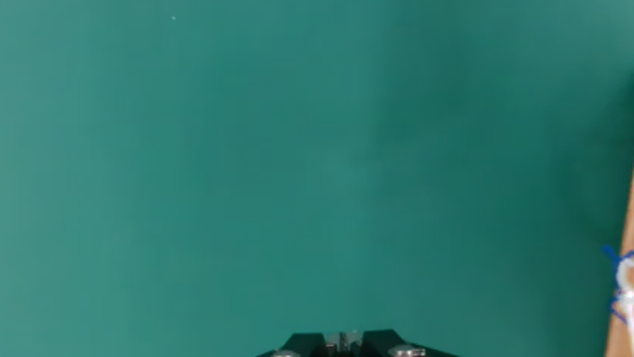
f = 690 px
Question: Are the camera and the spot at pixel (108, 28) separated by more than 100 centimetres? True or false?
Answer: False

Question: What's the range from the camera to the spot at pixel (355, 3) (centimeters)?
Answer: 44.9 centimetres

Question: What is the distance between the camera and the spot at pixel (90, 14) (centimeters)?
Answer: 45.5 centimetres

Question: i need the depth for the spot at pixel (489, 354)
In centimeters, please.
Answer: 47.2 centimetres

